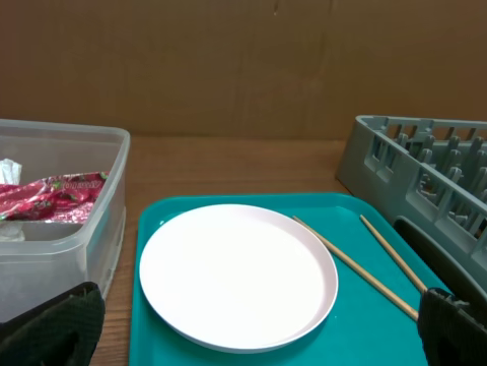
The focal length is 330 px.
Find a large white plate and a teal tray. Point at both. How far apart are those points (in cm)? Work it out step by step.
Large white plate: at (239, 278), depth ≈ 32.2 cm
Teal tray: at (366, 333), depth ≈ 29.2 cm
Offset across the image ≈ 12.2 cm
Depth offset = 32.2 - 29.2 = 3.0 cm
Total distance = sqrt(offset across the image^2 + depth offset^2) = sqrt(12.2^2 + 3.0^2) = 12.6 cm
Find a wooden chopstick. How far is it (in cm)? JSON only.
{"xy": [353, 264], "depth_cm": 36.1}
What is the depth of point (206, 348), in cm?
26.0
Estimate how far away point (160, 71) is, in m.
0.55
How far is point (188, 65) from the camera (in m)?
0.55
